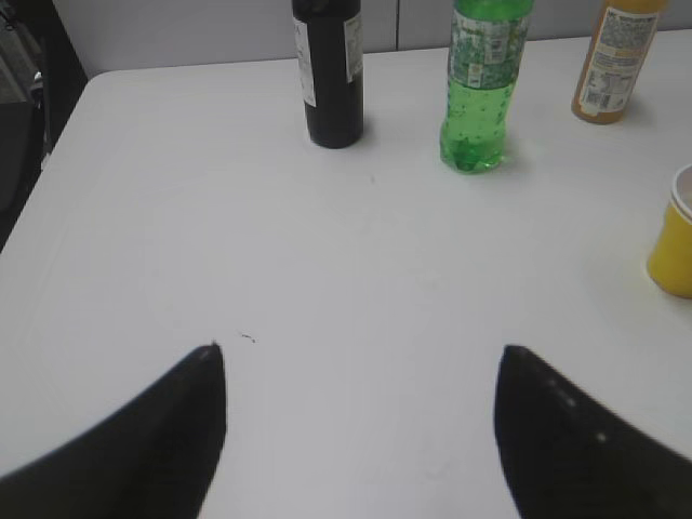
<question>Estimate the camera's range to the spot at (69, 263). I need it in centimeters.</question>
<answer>42.3 centimeters.</answer>
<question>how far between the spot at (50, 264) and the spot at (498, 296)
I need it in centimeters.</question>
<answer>34.8 centimeters.</answer>
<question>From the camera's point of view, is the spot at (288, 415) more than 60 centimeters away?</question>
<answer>No.</answer>
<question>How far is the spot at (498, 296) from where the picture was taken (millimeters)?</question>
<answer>391 millimeters.</answer>
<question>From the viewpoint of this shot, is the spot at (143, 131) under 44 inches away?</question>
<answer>Yes.</answer>
